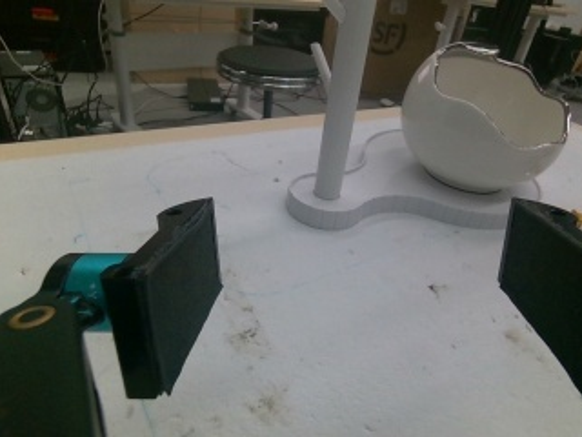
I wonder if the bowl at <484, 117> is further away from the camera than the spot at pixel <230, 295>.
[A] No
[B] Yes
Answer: B
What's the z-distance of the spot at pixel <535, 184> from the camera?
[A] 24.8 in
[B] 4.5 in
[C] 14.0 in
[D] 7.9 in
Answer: C
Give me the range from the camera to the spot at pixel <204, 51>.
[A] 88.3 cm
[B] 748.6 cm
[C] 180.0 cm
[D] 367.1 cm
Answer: C
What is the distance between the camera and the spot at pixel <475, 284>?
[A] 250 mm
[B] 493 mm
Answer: A
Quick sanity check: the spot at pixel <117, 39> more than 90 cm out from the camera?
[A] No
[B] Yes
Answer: B
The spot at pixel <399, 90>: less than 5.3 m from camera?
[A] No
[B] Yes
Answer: B
